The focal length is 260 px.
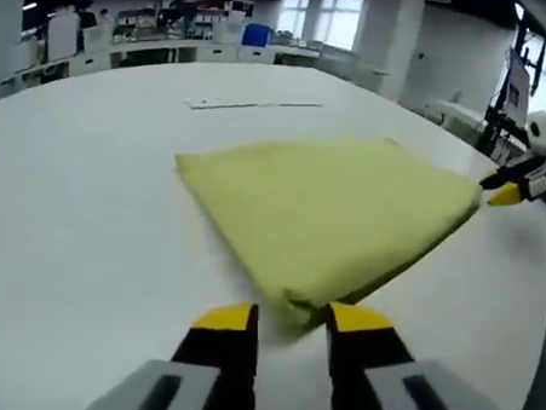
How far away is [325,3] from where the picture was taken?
4.880 m

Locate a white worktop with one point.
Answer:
[35, 229]

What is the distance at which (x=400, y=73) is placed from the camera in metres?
3.830

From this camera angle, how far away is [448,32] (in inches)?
125.98

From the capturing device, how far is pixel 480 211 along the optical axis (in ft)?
0.943

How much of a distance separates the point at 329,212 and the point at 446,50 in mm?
5452

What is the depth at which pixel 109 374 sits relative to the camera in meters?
0.093

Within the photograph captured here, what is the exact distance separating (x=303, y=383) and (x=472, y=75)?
531.3 centimetres

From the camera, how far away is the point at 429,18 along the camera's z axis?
134.39 inches

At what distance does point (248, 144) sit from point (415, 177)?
0.238 meters

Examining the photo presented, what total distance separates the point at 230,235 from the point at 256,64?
977 millimetres

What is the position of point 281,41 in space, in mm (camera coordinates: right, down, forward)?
(132, -3441, 4595)

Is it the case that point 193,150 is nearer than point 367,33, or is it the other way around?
point 193,150

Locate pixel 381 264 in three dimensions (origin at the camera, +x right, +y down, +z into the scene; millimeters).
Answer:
(85, 47, 185)

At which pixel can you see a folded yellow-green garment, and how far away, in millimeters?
(326, 211), 230 millimeters

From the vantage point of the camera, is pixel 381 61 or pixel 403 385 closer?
pixel 403 385

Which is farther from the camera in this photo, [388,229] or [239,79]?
[239,79]

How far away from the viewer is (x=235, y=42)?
7.096ft

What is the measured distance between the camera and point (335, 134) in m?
0.406
